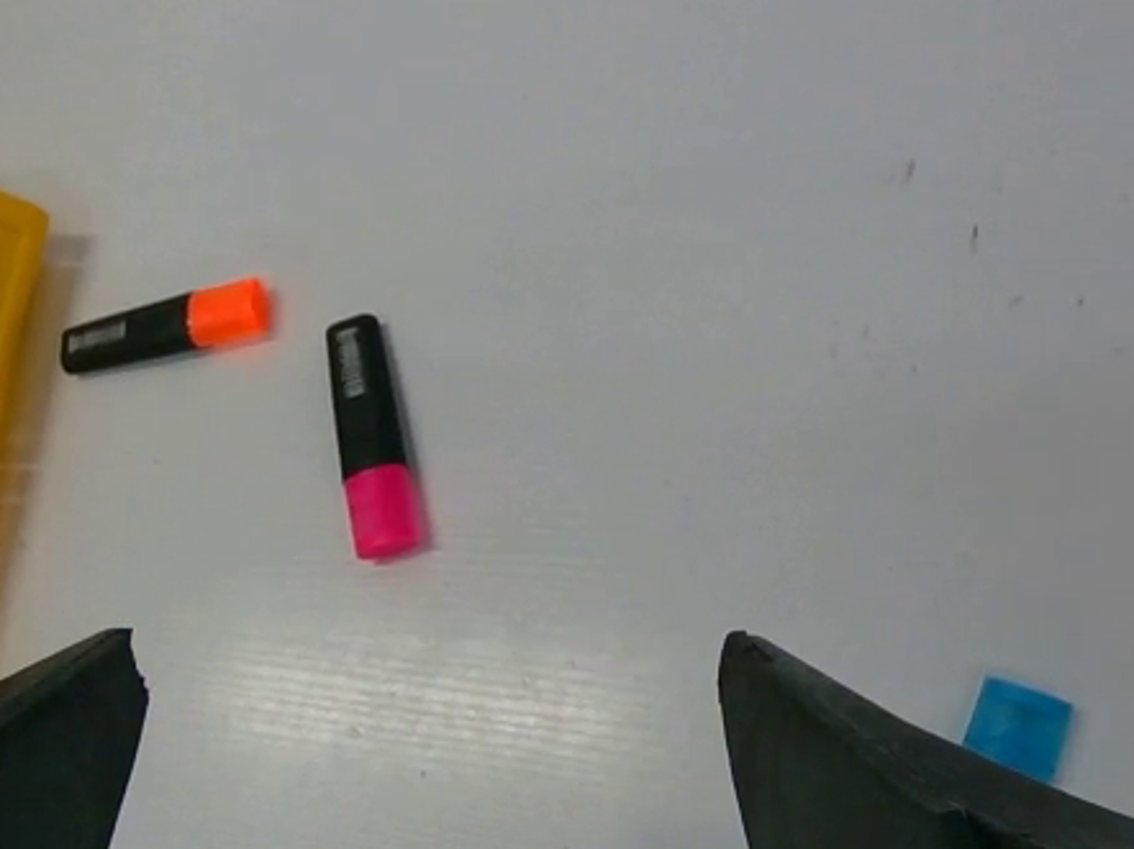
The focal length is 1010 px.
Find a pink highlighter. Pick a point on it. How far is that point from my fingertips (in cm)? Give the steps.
Where the fingertips would meet: at (426, 658), depth ≈ 14.9 cm
Pink highlighter: at (383, 498), depth ≈ 39.2 cm
Ahead = object depth - fingertip depth = 39.2 - 14.9 = 24.3 cm
Right of the fingertips ≈ -2.6 cm
Down from the fingertips ≈ -3.1 cm
Straight-line distance = sqrt(ahead^2 + right^2 + down^2) = sqrt(24.3^2 + (-2.6)^2 + (-3.1)^2) = 24.6 cm
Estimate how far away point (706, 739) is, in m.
0.346
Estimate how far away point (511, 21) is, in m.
0.455
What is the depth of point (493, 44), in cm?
45.4
